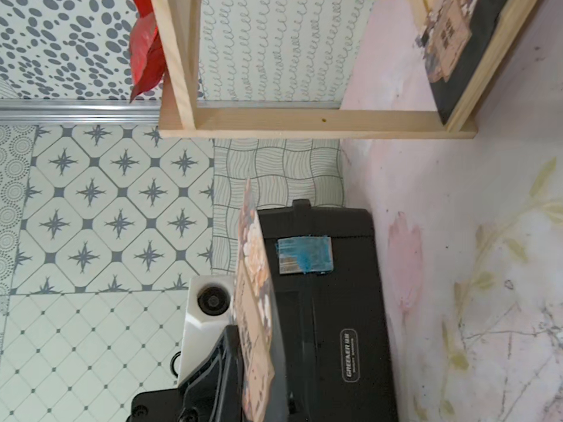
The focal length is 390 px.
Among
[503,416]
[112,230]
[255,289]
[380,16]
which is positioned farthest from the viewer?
[112,230]

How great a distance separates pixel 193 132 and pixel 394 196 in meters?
0.28

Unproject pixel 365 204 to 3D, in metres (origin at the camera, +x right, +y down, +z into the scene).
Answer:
(0.129, -0.008, 0.595)

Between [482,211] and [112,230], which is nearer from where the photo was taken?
[482,211]

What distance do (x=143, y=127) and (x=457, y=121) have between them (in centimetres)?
66.9

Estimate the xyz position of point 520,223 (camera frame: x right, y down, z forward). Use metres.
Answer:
(0.152, 0.008, 0.240)

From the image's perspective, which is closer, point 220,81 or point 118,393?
point 118,393

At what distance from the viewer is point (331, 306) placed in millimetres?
495

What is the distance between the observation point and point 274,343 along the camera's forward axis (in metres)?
0.11

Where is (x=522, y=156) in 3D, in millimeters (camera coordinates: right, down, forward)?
(151, -31, 239)

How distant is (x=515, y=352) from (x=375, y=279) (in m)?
0.28

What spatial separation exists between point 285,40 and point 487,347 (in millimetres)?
539

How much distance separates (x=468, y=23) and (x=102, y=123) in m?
0.72

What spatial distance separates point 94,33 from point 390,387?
0.65 m

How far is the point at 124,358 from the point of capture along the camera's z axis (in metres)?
0.67

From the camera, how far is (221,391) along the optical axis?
0.541 ft

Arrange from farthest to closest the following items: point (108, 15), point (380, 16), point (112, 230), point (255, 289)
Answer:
1. point (112, 230)
2. point (108, 15)
3. point (380, 16)
4. point (255, 289)

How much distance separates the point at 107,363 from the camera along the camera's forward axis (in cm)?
66.2

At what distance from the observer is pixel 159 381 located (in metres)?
0.66

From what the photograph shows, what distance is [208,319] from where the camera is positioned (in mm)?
254

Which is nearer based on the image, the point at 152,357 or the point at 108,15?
the point at 108,15

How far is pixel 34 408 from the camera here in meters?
0.64

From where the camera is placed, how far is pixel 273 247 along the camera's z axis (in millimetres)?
518
